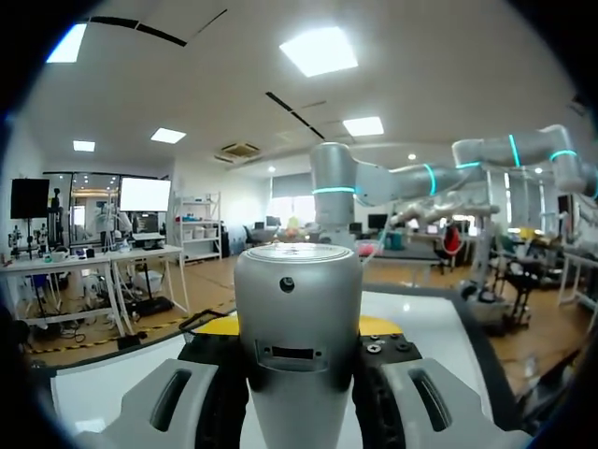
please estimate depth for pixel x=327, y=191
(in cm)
~42.3 cm
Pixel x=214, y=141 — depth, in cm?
~340.6 cm
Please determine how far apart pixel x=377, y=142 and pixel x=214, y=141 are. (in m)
~3.287 m
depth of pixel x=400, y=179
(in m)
~0.496 m
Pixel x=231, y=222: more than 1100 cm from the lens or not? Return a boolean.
false
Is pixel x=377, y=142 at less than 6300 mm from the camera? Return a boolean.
true
